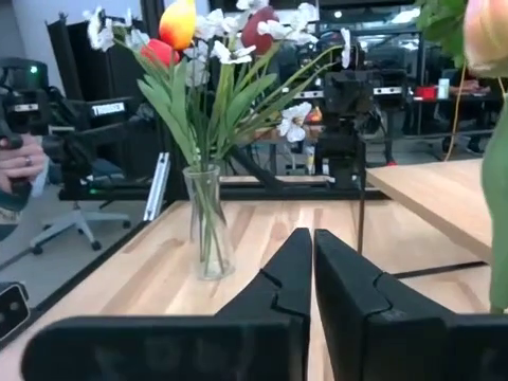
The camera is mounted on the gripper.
### Please say distance from gripper finger tip until the red-and-orange tulip at pixel 178,17. I need it in meters. A rough figure will do. Reply in plain English.
roughly 0.34 metres

### To center the gripper on the red tulip at pixel 157,51, go left or right? Reply in plain English.
Left, as far as I can tell.

### In this camera frame, is the red tulip at pixel 157,51 above or below where the gripper is pointing, i.e. should it move up or down? Reply in plain English.
The answer is up.

### With 0.6 metres more along my pointing direction, would I still be short of the red tulip at pixel 157,51? True or false?
False

